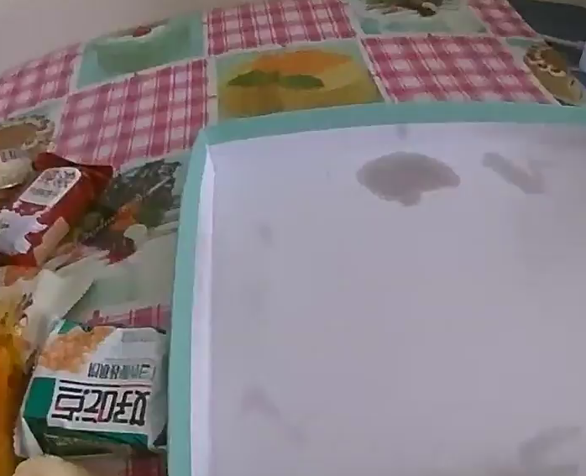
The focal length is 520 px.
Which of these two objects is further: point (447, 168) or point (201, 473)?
point (447, 168)

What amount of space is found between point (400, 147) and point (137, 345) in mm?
192

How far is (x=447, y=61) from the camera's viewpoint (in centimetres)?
39.0

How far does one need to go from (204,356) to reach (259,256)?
6.1cm

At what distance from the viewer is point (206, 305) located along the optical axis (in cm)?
23.6

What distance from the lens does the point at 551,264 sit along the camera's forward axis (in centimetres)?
23.7

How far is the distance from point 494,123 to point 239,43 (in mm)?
227

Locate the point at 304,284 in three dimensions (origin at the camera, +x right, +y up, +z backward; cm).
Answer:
(0.5, -2.2, -24.1)

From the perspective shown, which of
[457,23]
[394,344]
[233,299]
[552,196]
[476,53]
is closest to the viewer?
[394,344]

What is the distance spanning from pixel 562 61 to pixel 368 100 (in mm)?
197

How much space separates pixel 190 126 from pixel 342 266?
17.0 cm

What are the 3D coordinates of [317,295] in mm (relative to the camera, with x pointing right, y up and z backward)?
(11, -26, -235)

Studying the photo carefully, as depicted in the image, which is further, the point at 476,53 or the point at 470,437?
the point at 476,53

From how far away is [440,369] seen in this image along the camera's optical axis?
0.664 feet

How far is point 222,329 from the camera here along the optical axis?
227 millimetres

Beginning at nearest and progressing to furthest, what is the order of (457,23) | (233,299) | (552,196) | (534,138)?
1. (233,299)
2. (552,196)
3. (534,138)
4. (457,23)

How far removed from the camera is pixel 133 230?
0.287 meters

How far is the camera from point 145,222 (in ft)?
0.953

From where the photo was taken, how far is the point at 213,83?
38.9 centimetres

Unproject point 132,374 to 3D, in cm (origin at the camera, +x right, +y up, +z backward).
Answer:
(-6.3, -5.1, -19.0)

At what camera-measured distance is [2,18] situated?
0.464 metres

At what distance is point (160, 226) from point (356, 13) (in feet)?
0.953

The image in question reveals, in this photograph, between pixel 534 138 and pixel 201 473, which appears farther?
pixel 534 138
